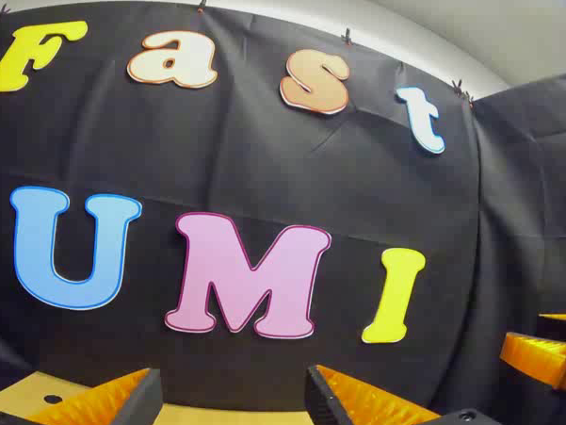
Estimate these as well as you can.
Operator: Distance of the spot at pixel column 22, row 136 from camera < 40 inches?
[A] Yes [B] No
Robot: A
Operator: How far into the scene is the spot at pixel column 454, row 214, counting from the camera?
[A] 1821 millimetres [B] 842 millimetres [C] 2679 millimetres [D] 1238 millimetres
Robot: B
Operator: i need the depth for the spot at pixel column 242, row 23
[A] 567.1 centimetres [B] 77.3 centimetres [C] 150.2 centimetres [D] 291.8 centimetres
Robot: B
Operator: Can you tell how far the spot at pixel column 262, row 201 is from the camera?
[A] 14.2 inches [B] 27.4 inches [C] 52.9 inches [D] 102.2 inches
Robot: B
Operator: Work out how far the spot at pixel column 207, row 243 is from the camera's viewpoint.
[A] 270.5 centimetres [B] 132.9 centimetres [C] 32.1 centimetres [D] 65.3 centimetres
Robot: D
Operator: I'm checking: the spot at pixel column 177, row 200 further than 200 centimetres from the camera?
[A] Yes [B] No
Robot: B
